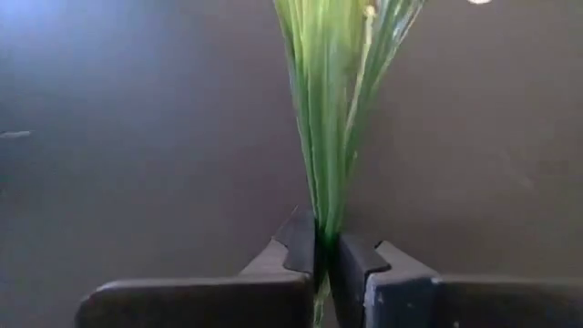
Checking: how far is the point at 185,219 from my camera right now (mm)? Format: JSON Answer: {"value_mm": 186}
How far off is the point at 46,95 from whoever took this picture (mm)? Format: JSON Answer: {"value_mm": 227}
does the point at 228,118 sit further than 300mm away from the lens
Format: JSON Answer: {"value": false}
